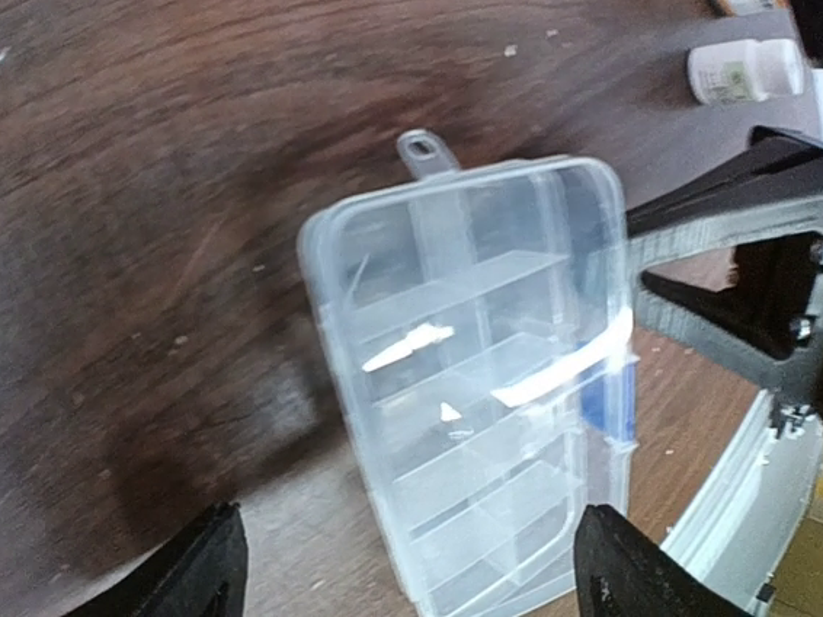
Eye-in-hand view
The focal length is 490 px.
(1) Would choosing the small white bottle at pixel (743, 69) be an error if the request was for whichever of the small white bottle at pixel (743, 69) and the cells is further right in the image?
Solution: no
(2) To put the small white bottle at pixel (743, 69) at the image centre by turning the camera, should the camera turn right or left?
Solution: right
(3) If this photo were converted to a disparity image with closer points shown lighter, which would be darker, the cells or the small white bottle at pixel (743, 69)?
Solution: the small white bottle
(4) Using a camera frame where z increases straight out from the lens, is the z value of the small white bottle at pixel (743, 69) smaller than that of the cells?
Solution: no
